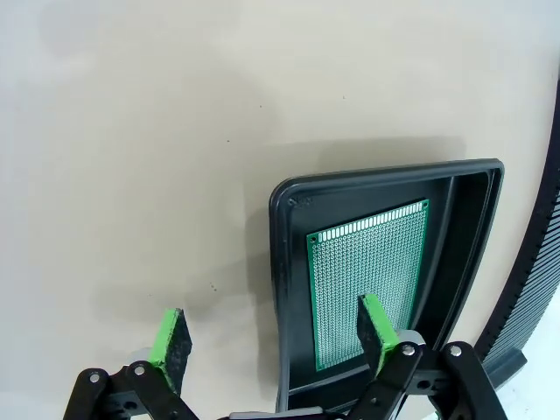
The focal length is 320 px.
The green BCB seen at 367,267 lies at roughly 17.4 centimetres from the camera.
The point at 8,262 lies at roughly 10.5 centimetres from the camera.
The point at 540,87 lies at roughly 17.4 centimetres from the camera.
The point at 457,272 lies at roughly 18.0 centimetres from the camera.
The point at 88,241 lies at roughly 11.6 centimetres from the camera.
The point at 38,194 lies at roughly 10.1 centimetres from the camera.
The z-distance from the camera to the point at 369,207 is 16.0 centimetres.
